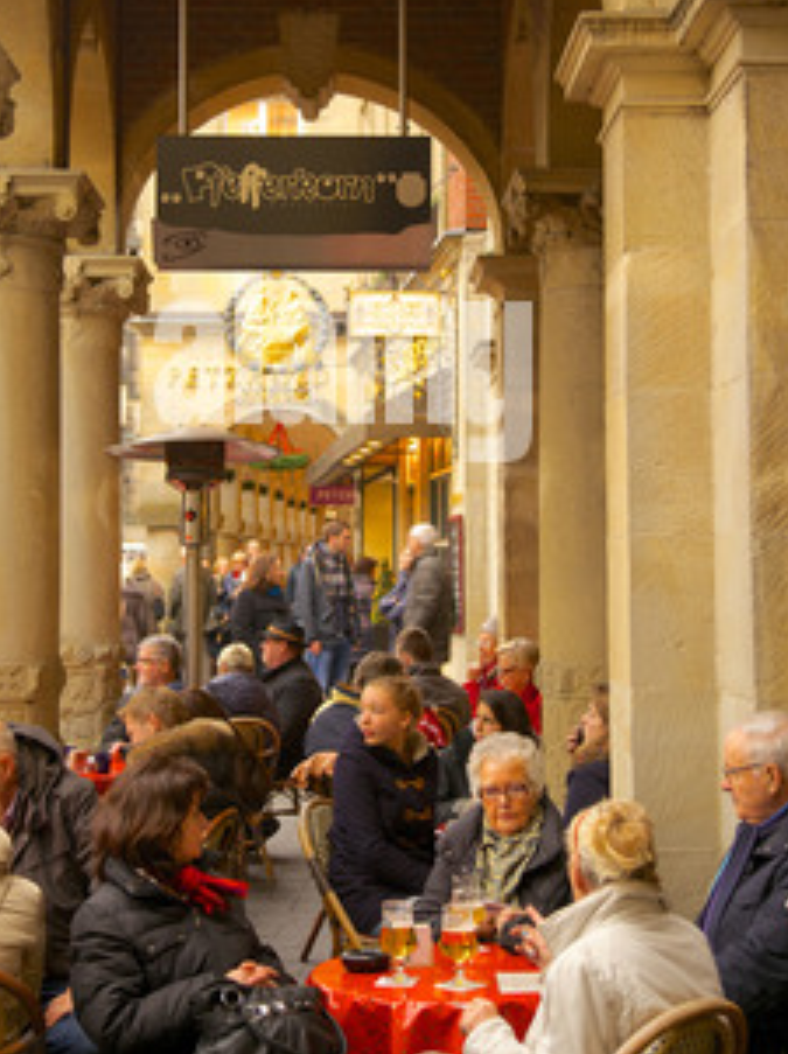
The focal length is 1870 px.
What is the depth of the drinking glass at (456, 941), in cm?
510.2
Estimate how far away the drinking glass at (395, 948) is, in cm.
516.8
